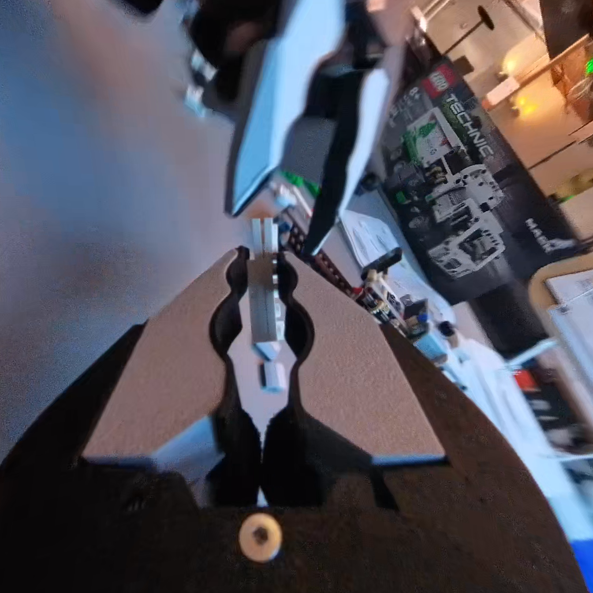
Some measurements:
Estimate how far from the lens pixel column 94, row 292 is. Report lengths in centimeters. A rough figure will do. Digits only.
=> 16
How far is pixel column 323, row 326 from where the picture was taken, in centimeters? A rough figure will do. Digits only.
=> 10
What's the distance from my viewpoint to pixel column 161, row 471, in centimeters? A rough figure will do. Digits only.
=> 6
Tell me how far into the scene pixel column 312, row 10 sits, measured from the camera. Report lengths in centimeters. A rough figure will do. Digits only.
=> 14
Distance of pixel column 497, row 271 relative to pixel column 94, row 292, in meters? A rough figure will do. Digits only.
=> 0.57
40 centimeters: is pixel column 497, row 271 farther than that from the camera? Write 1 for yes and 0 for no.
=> 1
